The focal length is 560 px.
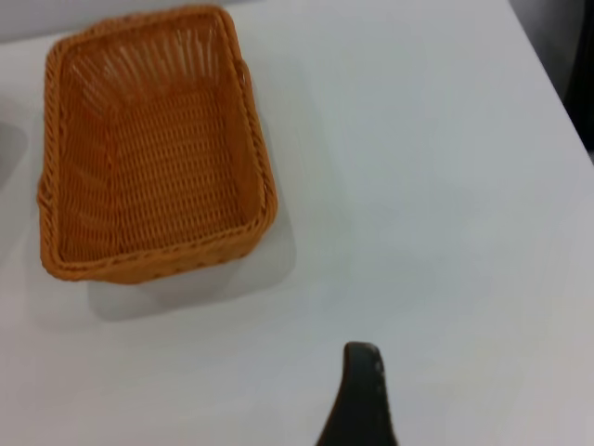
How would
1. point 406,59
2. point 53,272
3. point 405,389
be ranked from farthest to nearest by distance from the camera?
point 406,59, point 53,272, point 405,389

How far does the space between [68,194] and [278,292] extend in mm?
209

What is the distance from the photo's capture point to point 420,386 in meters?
0.462

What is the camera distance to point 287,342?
0.493 meters

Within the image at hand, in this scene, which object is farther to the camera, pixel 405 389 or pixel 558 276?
pixel 558 276

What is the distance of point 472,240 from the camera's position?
0.522 metres

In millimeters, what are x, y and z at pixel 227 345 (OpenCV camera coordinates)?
(-57, 103, 498)

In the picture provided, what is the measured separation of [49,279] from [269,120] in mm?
278

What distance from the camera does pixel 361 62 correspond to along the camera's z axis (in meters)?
0.650

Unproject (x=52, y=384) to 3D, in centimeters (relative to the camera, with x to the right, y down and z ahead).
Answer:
(-20.9, 13.6, 49.7)

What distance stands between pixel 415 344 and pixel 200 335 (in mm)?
187

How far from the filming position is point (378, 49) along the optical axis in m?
0.657

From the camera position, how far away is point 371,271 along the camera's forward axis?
1.698 feet

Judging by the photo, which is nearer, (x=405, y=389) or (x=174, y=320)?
(x=405, y=389)

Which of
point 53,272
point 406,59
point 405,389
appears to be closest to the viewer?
point 405,389

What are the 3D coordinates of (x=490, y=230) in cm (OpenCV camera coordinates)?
(18.3, 0.3, 52.5)

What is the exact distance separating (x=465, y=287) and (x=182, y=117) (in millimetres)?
357

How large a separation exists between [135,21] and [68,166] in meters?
0.185

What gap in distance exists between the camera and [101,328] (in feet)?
1.702

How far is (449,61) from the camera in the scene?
0.635 metres

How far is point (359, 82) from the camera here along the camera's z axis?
0.635 meters

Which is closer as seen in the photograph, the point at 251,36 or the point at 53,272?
the point at 53,272

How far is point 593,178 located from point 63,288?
515 millimetres
